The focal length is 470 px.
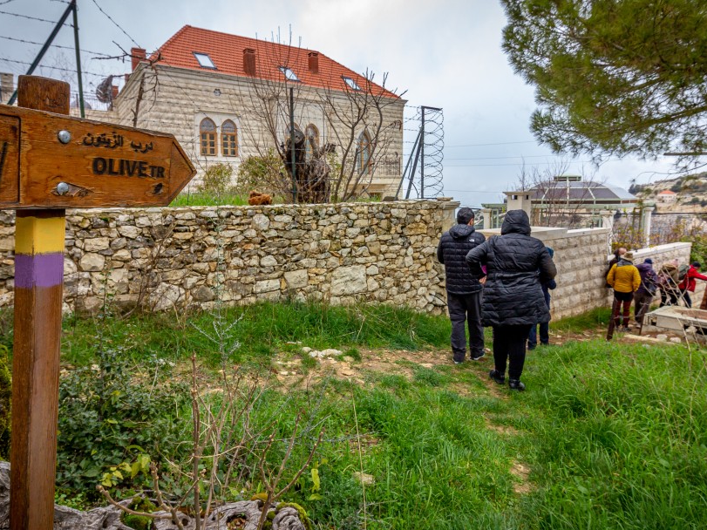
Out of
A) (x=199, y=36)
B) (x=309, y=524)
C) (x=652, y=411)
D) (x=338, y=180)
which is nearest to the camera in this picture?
(x=309, y=524)

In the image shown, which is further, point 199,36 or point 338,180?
point 199,36

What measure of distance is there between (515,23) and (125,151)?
17.1 ft

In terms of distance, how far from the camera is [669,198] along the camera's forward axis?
25.9 feet

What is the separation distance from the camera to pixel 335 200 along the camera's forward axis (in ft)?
26.2

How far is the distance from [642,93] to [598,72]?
1.50 feet

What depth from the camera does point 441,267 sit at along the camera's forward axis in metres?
8.44

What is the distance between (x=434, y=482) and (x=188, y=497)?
143 cm

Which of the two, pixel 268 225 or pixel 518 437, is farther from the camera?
pixel 268 225

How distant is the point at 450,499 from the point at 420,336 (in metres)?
4.00

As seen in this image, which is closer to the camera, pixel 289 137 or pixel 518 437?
pixel 518 437

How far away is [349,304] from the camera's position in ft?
23.4

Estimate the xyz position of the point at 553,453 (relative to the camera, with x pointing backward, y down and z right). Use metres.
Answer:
(-3.24, 1.29, 1.37)

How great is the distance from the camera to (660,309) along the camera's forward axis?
8.86 m

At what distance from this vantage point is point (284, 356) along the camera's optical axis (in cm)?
505

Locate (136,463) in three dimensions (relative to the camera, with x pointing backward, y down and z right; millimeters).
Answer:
(-2208, 932, -1022)

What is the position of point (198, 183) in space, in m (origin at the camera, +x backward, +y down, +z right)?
(-10.46, -1.81, -3.46)

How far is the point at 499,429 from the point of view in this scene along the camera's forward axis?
150 inches

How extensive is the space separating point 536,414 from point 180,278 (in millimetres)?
4318

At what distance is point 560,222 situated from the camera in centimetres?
1961

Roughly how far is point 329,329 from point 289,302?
0.79m

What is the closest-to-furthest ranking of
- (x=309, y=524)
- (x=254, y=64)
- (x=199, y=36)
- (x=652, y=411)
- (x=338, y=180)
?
(x=309, y=524)
(x=652, y=411)
(x=338, y=180)
(x=254, y=64)
(x=199, y=36)

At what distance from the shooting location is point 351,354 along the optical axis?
5.34 meters
